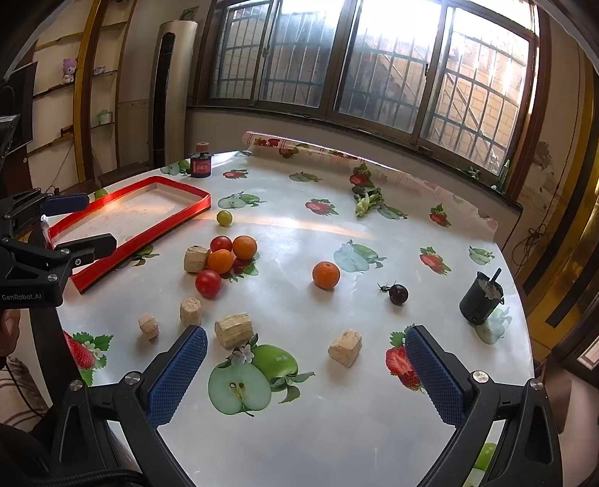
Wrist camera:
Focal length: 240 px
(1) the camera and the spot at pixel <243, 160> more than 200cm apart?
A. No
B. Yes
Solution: A
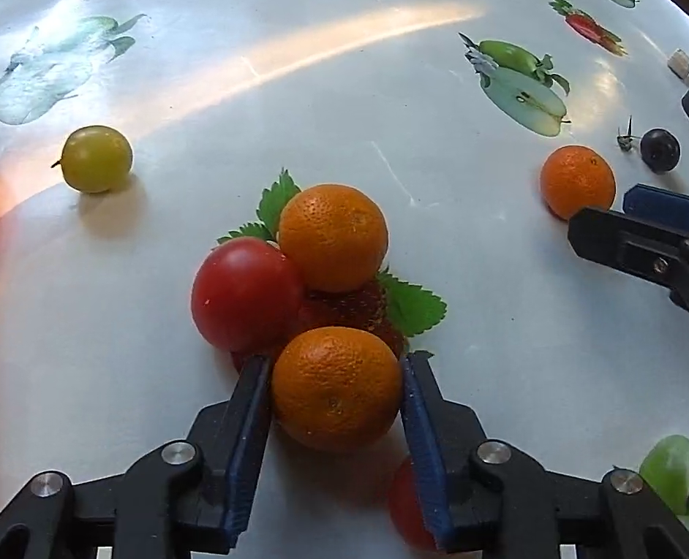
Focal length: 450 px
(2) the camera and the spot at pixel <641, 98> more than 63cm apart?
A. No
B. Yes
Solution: A
